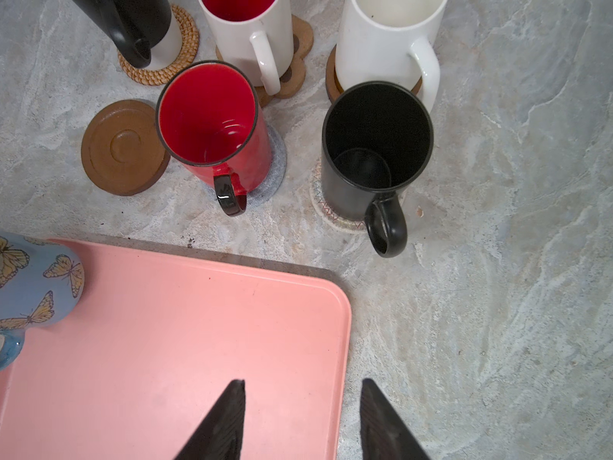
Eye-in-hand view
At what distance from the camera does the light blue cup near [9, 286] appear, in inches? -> The light blue cup near [9, 286] sits 8.0 in from the camera.
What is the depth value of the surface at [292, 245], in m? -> The depth of the surface at [292, 245] is 0.290 m.
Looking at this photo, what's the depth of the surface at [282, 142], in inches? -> The distance from the camera to the surface at [282, 142] is 12.1 in.
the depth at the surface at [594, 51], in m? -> Along the camera's viewing axis, the surface at [594, 51] is 0.313 m out.
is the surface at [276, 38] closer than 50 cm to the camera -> Yep
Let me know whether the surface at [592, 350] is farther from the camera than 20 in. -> Nope
